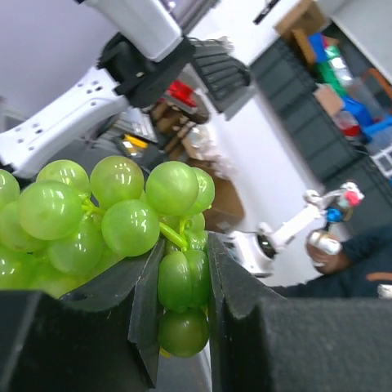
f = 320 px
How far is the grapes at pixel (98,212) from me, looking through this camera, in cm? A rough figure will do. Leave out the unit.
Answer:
13
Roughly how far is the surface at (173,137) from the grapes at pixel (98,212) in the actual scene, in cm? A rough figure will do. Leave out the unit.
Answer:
247
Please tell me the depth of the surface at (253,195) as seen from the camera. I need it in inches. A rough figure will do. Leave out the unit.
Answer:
100
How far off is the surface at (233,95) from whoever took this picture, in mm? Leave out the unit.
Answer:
776
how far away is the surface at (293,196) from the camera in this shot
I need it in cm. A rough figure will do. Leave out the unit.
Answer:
229
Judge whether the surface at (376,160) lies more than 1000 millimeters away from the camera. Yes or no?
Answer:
yes
